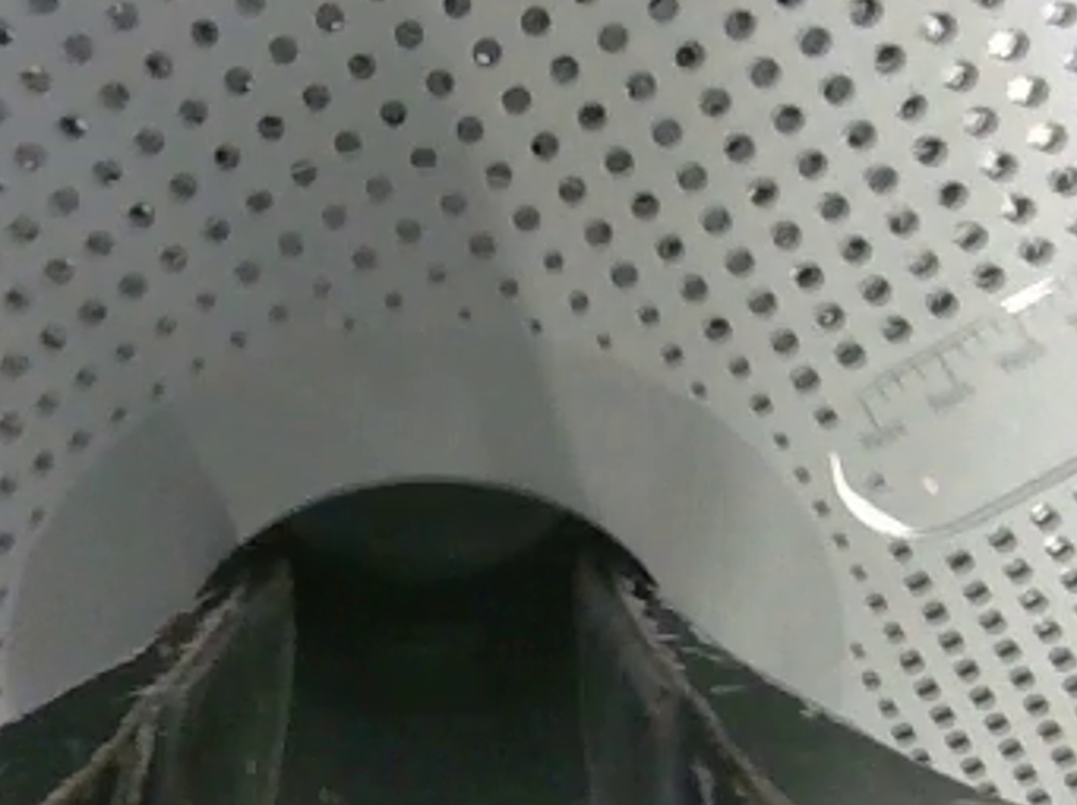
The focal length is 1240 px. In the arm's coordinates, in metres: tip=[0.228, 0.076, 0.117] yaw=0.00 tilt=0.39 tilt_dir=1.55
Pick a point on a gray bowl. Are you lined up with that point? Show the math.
Gray bowl: pixel (361, 77)
Where the gripper would land: (420, 583)
Gap right in the image: about -0.005 m
Gap up in the image: about 0.061 m
Image right, in the arm's axes = (cos(yaw), sin(yaw)) = (cos(0.00), sin(0.00)) = (1.000, 0.000)
Image up, in the arm's axes = (-sin(yaw), cos(yaw)) = (0.000, 1.000)
Move = gap right * image right + gap up * image up = -0.005 * (1.000, 0.000) + 0.061 * (0.000, 1.000) = (-0.005, 0.061) m
Goal = tip + move = (0.228, 0.076) + (-0.005, 0.061) = (0.223, 0.137) m
Distance to move = sqrt((-0.005)^2 + 0.061^2) = 0.061 m
Lined up (within 0.02 m)? 0.061 >= 0.02, so no
